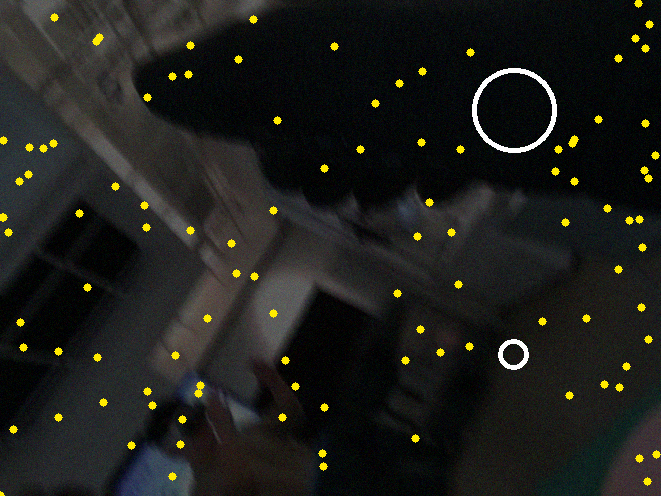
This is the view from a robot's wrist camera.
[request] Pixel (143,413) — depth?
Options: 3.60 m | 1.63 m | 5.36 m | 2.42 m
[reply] 3.60 m
